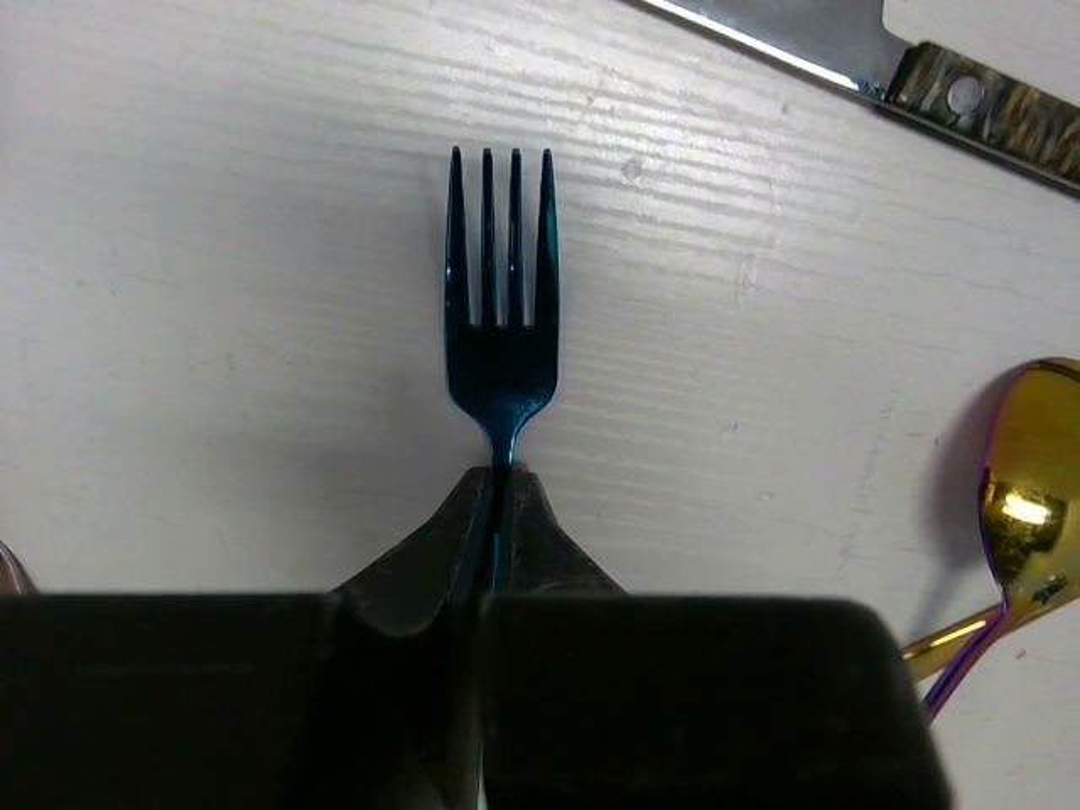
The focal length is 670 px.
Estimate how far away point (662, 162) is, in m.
0.131
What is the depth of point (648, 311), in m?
0.140
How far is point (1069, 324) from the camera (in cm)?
14.6
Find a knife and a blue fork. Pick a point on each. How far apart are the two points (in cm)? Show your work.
Knife: at (837, 41), depth ≈ 12.5 cm
Blue fork: at (500, 363), depth ≈ 13.8 cm
Gap in the image plane ≈ 8.9 cm
Depth gap = 13.8 − 12.5 = 1.3 cm
Straight-line distance = √(gap in the image plane² + depth gap²) = √(8.9² + 1.3²) = 9.0 cm
